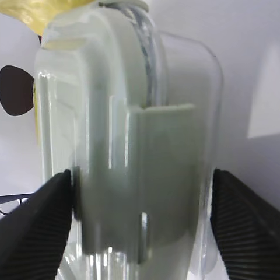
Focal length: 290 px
**Question:** Give me the side offset to the box at 130,145, measured from the fingertips.
**Answer:** 0.3 cm to the left or so.

